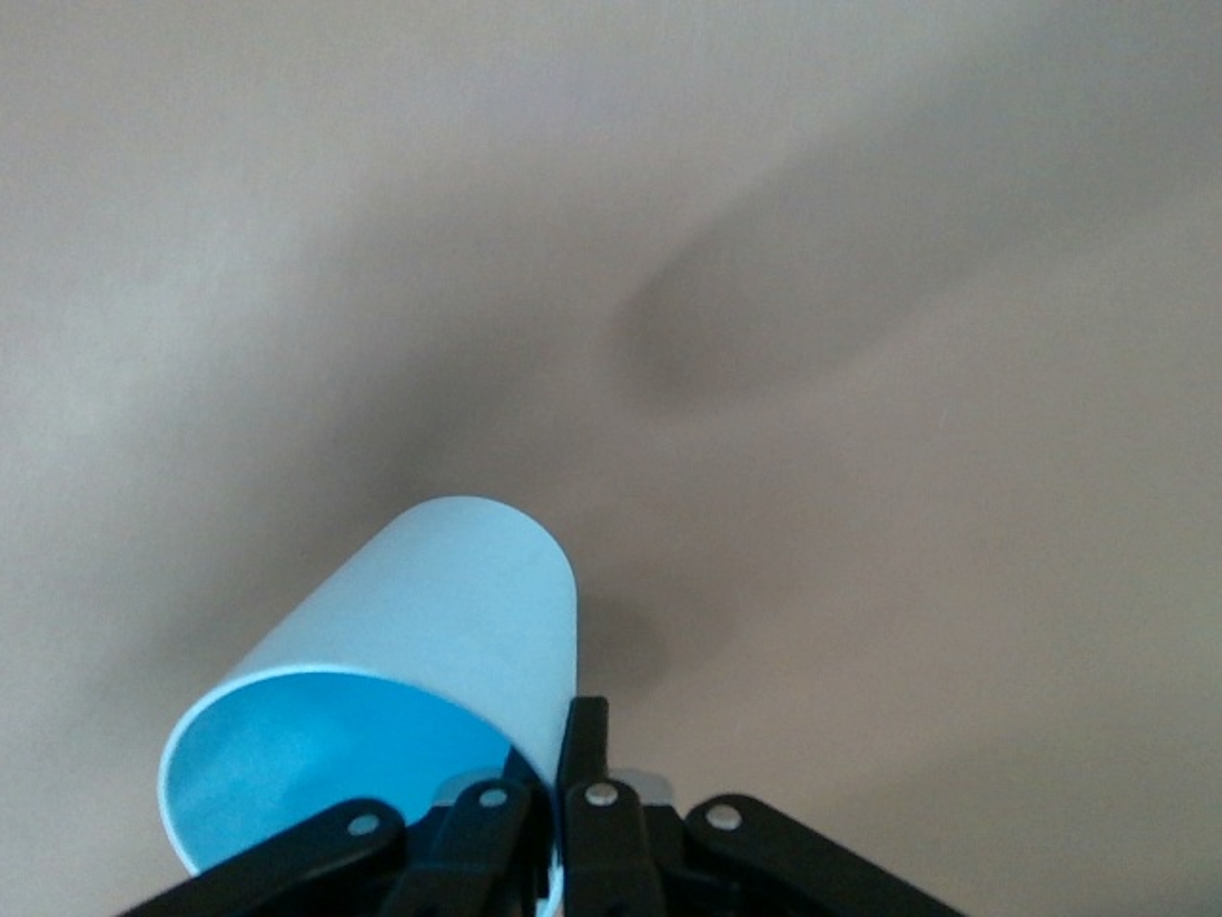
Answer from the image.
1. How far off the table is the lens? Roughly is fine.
28 cm
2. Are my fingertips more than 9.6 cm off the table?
yep
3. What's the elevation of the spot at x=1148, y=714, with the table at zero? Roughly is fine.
0 cm
